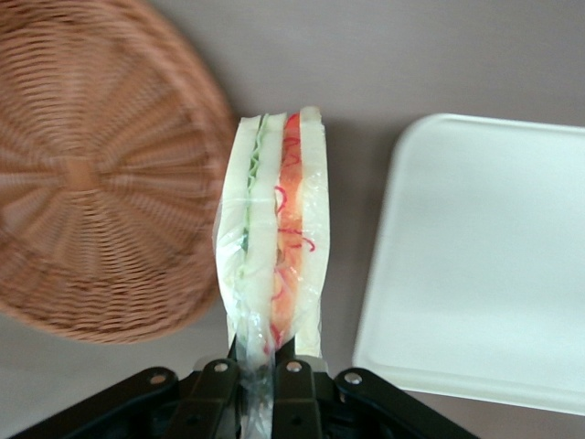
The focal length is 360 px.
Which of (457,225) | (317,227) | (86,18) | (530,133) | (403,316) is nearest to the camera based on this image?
(317,227)

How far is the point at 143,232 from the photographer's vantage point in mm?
312

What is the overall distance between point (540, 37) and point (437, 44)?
66 millimetres

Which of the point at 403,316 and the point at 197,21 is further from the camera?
the point at 403,316

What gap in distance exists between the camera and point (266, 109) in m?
0.273

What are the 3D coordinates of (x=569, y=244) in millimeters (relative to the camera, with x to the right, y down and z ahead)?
(225, 17, 289)

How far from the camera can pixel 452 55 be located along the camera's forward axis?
245mm

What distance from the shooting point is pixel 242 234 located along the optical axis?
13.6cm

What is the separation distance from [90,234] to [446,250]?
1.036ft

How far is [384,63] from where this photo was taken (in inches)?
9.91

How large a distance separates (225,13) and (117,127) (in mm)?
119

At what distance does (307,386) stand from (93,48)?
275 millimetres

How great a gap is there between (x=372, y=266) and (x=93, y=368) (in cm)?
34.1

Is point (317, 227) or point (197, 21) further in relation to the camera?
point (197, 21)

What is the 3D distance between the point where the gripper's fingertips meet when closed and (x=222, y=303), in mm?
198

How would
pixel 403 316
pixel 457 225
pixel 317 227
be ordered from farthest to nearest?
pixel 403 316
pixel 457 225
pixel 317 227

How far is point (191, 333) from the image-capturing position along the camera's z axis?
1.217 ft

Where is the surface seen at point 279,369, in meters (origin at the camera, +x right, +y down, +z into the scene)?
(-0.005, 0.047, 0.115)

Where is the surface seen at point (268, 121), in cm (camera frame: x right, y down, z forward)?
(-1.4, -5.4, 18.6)

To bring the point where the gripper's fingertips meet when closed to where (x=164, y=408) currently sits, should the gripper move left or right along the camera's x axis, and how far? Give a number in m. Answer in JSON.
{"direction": "left", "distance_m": 0.026}

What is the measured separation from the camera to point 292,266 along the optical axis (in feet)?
0.441

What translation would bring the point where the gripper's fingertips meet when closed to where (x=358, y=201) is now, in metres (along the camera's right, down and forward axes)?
(0.065, -0.071, 0.131)

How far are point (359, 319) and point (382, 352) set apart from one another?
45 mm

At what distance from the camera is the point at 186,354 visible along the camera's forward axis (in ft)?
1.259

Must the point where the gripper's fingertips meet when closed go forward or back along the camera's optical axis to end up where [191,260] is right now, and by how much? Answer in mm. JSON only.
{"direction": "forward", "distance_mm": 145}

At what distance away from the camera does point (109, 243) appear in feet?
1.053
